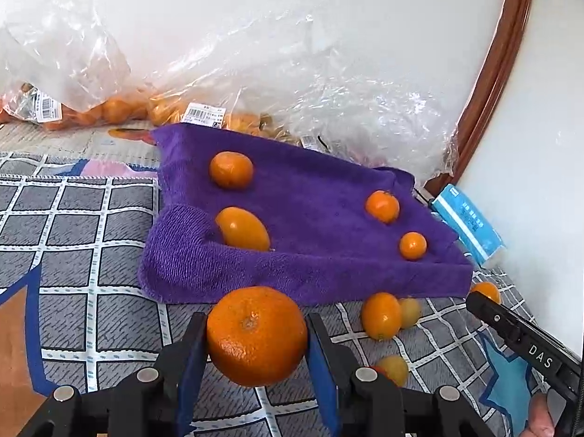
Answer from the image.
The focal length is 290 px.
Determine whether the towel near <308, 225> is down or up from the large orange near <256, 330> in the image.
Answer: up
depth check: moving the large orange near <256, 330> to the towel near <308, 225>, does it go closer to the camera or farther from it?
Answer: farther
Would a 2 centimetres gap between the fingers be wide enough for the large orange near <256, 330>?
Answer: no
